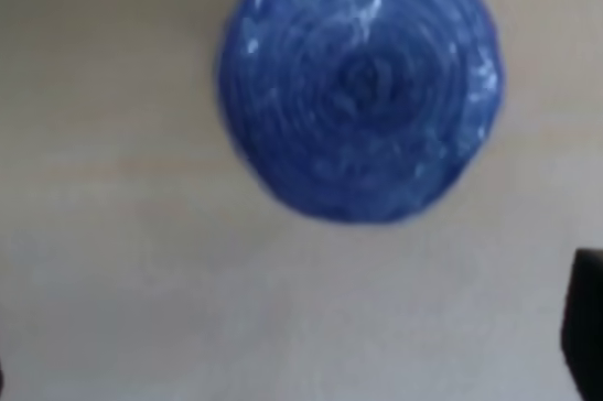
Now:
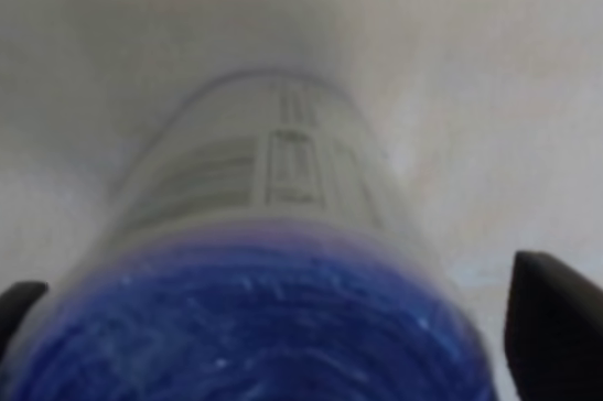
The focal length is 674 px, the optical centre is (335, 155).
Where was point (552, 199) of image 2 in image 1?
[553, 61]
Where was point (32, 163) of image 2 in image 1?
[156, 17]
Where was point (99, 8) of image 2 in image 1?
out of view
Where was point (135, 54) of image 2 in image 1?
out of view
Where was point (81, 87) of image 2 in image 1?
out of view
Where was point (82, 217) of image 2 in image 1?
[191, 63]
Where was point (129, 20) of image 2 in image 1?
out of view
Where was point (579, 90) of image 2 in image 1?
out of view
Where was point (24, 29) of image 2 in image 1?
out of view
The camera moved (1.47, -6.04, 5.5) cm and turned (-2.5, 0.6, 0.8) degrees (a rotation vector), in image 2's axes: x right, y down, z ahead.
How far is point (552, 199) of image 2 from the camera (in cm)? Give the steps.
Same point in image 1: (553, 61)
Lens distortion: small
With the camera's turn undone = (553, 61) rotated by (2.5, -0.6, -0.8) degrees = (545, 28)
Parallax in y = 28 − 199 = -171 px
Pixels from centre = 28 − 155 = -127 px
Depth = (focal length × move down − pixels from centre × move ahead) ÷ parallax = (674 × (-6.04) − (-127) × 5.5) ÷ (-171) = (-4070.96 − (-698.5)) ÷ (-171) = -3372.46 ÷ (-171) = 19.7 cm
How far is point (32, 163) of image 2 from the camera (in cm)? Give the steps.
Same point in image 1: (156, 17)
Lens distortion: small
With the camera's turn undone = (156, 17) rotated by (2.5, -0.6, -0.8) degrees = (144, -12)
Parallax in y = -12 − 163 = -175 px
Pixels from centre = -12 − 155 = -167 px
Depth = (focal length × move down − pixels from centre × move ahead) ÷ parallax = (674 × (-6.04) − (-167) × 5.5) ÷ (-175) = (-4070.96 − (-918.5)) ÷ (-175) = -3152.46 ÷ (-175) = 18.0 cm
